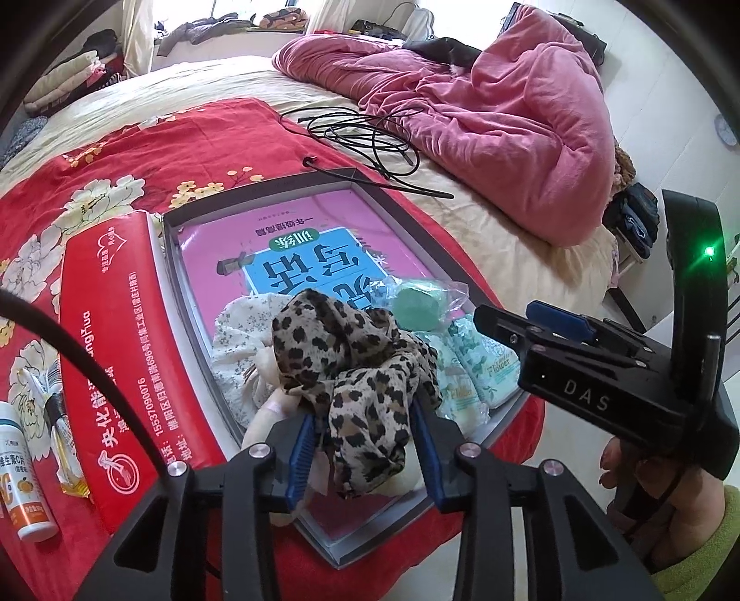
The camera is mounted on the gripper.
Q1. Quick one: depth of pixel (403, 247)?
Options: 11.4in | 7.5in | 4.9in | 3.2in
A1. 11.4in

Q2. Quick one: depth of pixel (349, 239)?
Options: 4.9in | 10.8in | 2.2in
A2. 10.8in

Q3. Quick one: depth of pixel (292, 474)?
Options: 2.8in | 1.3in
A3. 2.8in

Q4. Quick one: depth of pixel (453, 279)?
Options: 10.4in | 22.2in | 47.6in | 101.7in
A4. 10.4in

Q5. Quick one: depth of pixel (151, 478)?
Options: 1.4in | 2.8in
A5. 2.8in

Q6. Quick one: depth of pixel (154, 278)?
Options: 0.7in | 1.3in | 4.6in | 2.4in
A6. 4.6in

